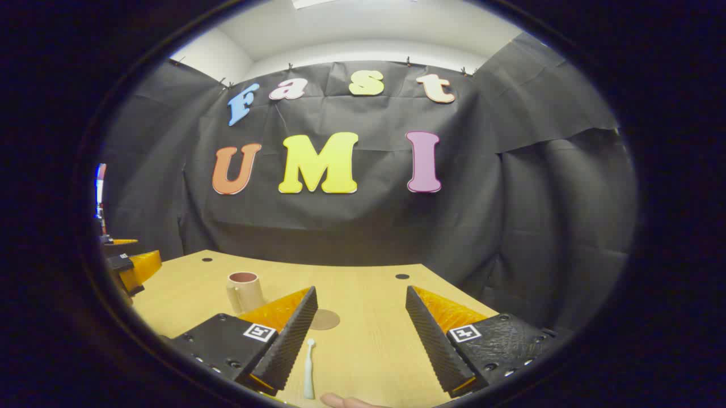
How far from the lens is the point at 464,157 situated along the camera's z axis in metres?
0.713

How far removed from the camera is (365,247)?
30.46 inches

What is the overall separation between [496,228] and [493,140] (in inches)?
18.05

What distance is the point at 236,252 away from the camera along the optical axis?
2.397ft

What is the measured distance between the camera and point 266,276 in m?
0.565

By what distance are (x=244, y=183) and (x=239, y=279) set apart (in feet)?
2.015

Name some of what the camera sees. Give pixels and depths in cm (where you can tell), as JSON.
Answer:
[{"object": "cup", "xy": [245, 292], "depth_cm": 30.2}, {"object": "toothbrush", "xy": [308, 368]}, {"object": "coaster", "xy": [326, 319], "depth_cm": 35.5}]

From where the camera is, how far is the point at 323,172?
79.0 centimetres

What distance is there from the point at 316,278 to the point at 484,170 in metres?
0.867

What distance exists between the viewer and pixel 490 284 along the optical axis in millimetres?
651

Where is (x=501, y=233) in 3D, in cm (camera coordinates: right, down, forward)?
(60.5, 12.5, 63.4)

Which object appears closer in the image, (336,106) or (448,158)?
(448,158)

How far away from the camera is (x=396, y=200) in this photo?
756 mm

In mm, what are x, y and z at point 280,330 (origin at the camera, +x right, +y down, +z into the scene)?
(-48, 78, 71)

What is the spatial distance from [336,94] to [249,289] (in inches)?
42.86

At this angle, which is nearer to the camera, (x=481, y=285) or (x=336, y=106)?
(x=481, y=285)

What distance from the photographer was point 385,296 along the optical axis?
489mm
